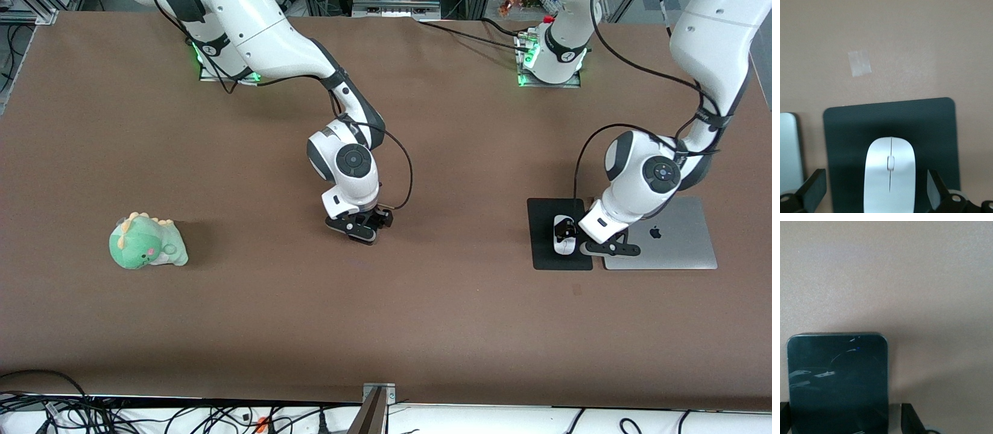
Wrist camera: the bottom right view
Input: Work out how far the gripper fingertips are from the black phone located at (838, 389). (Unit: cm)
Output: 3.4 centimetres
